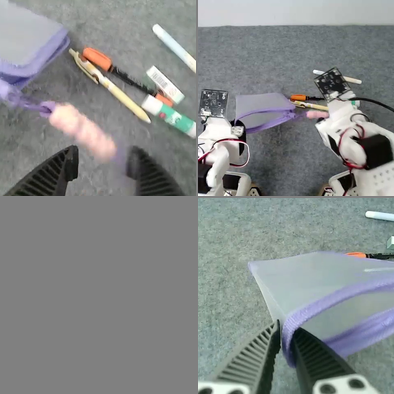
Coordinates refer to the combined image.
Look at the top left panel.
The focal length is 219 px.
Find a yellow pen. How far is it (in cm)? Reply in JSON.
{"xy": [115, 95], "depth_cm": 29.2}
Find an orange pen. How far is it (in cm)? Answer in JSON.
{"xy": [106, 64], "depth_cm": 29.5}
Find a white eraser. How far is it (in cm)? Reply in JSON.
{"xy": [164, 84], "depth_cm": 29.2}
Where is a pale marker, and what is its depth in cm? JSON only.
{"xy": [189, 61], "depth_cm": 30.9}
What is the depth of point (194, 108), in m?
0.31
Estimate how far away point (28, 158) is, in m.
0.27
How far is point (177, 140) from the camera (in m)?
0.30
